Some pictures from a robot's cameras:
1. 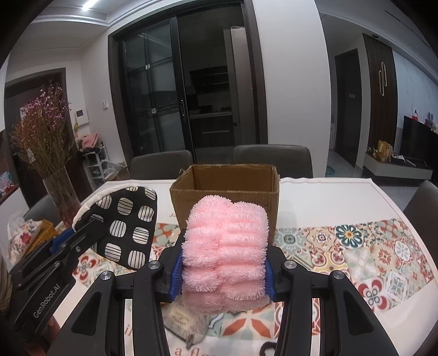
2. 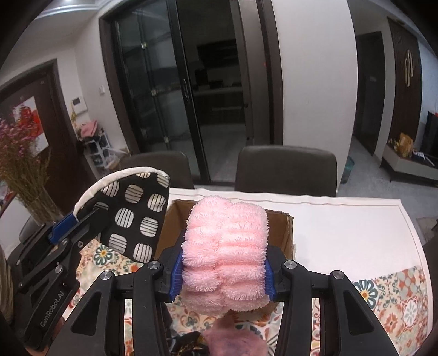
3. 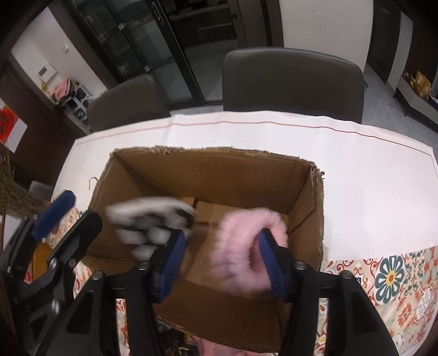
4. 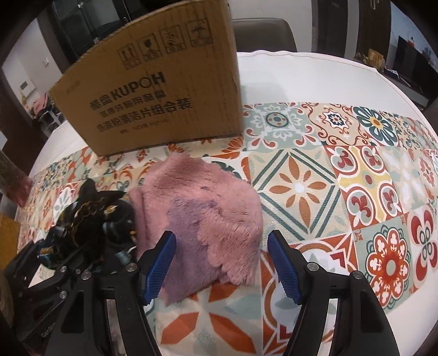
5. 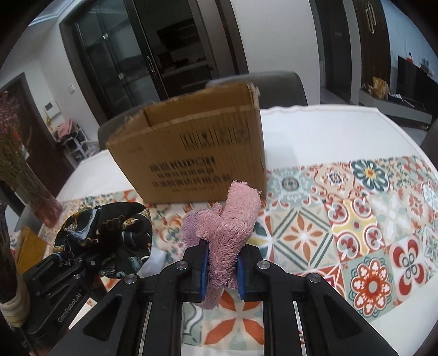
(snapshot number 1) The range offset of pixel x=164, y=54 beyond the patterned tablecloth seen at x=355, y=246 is 86.6cm.
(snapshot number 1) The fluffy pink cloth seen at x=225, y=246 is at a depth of 8.9cm.
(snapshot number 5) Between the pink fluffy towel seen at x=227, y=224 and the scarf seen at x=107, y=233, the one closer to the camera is the pink fluffy towel.
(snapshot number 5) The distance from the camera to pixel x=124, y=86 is 120.0cm.
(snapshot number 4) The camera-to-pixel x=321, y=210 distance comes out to 13.3cm.
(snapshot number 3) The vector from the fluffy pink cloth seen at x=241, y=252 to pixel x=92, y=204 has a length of 17.8cm.
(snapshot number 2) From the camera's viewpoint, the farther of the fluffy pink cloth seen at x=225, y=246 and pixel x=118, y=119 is pixel x=118, y=119.
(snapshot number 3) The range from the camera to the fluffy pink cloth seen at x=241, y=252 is 15.1cm.
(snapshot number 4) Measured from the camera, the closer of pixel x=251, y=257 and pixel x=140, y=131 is pixel x=251, y=257.
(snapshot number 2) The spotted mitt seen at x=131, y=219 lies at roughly 13.8cm from the camera.
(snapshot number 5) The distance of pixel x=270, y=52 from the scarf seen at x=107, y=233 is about 137.4cm.
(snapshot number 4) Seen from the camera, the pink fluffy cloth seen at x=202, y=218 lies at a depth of 12.5cm.
